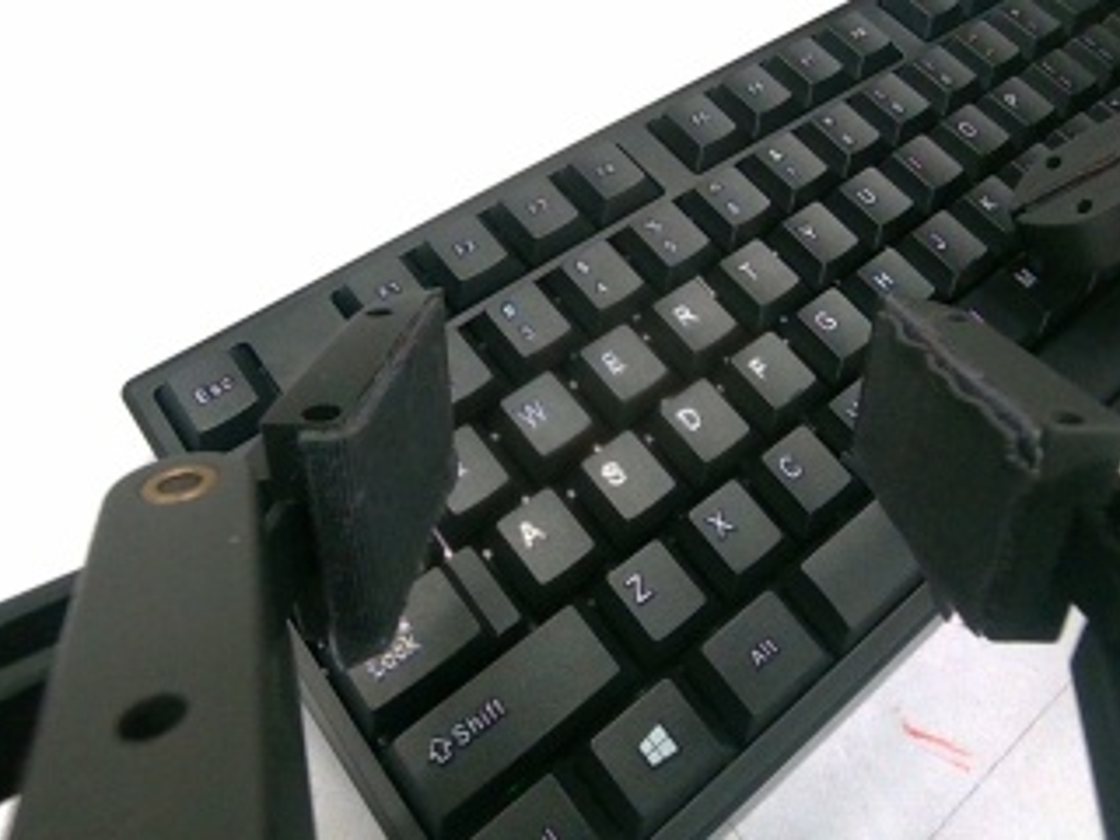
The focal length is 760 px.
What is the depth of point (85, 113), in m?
0.20
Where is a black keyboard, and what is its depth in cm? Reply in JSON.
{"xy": [670, 596], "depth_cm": 13.1}
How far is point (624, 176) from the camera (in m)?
0.17
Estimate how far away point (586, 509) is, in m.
0.14
